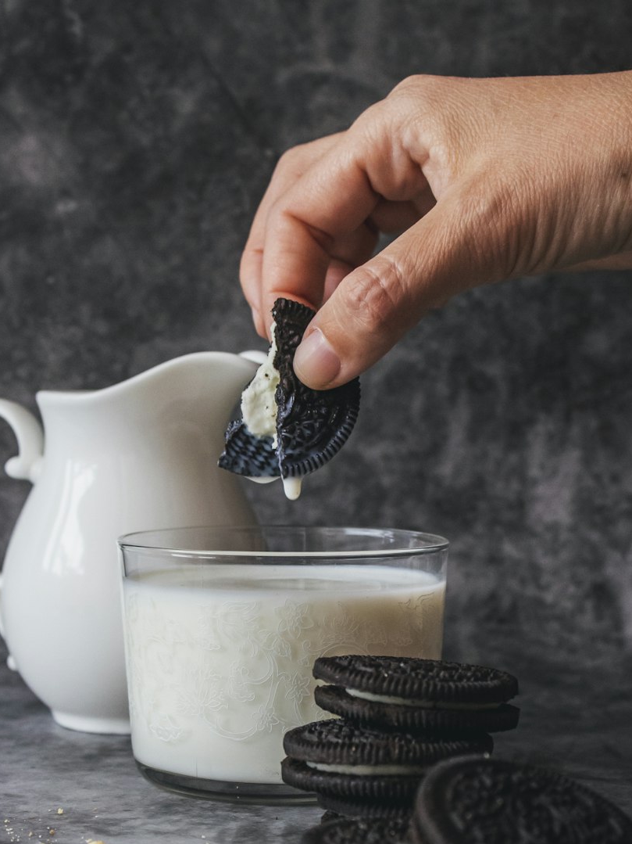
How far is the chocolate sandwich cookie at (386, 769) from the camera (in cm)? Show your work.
Opposite edges: (285, 733), (484, 753)
True size ≈ 4.3 cm
Apparent size = √((484 - 285)² + (753 - 733)²) = 200 px
Focal length ≈ 1870 px
Distance from the camera = focal length × true size / apparent size = 1870 × 4.3 / 200 = 40.2 cm
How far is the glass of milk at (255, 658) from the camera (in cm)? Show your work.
Opposite edges: (124, 654), (441, 654)
True size ≈ 7.7 cm
Apparent size = 441 - 124 = 317 px
Distance from the camera = focal length × true size / apparent size = 1870 × 7.7 / 317 = 45.4 cm
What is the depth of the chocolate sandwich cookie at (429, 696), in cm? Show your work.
Opposite edges: (315, 689), (519, 712)
True size ≈ 4.5 cm
Apparent size = √((519 - 315)² + (712 - 689)²) = 205 px
Distance from the camera = focal length × true size / apparent size = 1870 × 4.5 / 205 = 41.0 cm
